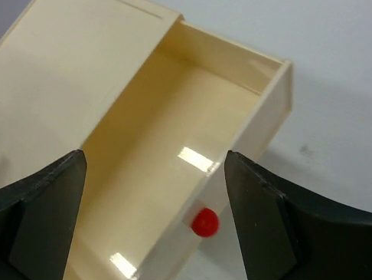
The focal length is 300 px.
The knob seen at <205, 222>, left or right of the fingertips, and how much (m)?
0.035 right
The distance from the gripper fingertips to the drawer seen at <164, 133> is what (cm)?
12.8
